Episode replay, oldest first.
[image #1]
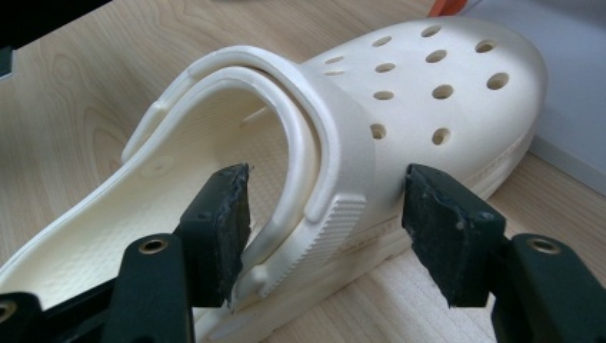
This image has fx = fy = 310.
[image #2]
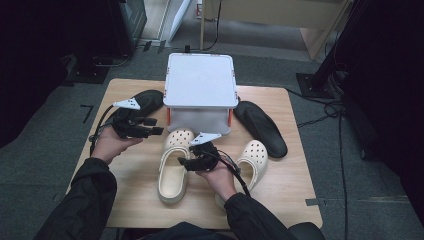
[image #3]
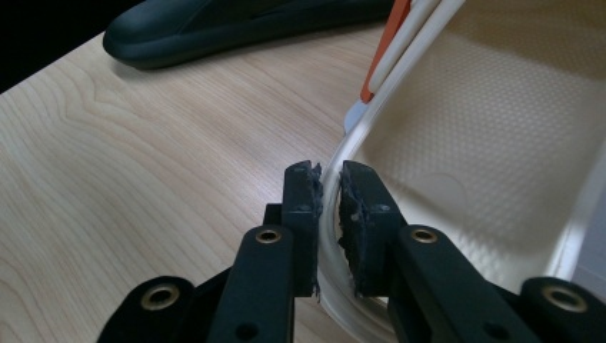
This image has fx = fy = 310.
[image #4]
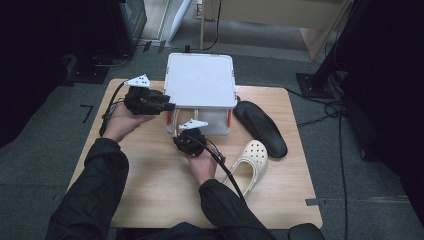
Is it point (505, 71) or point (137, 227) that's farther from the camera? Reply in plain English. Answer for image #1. The farther one is point (137, 227).
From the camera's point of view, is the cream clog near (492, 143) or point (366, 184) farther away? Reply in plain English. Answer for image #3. The cream clog near (492, 143) is the more distant one.
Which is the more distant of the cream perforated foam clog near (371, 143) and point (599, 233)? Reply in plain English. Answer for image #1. It's point (599, 233).
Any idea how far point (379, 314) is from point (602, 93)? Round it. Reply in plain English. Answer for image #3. ~17 centimeters
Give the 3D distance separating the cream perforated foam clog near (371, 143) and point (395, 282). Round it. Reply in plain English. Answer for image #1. The distance is about 9 centimeters.
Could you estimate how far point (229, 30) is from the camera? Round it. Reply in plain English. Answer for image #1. Its depth is about 27 centimeters.
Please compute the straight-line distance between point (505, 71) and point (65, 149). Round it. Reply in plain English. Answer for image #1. That's roughly 27 centimeters.
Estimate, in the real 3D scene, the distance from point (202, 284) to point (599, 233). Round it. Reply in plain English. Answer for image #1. ~18 centimeters
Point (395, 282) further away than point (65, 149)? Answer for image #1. No.
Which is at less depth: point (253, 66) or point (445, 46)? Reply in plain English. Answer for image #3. Point (445, 46) is the nearer one.
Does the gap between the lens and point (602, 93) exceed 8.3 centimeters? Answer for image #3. Yes.
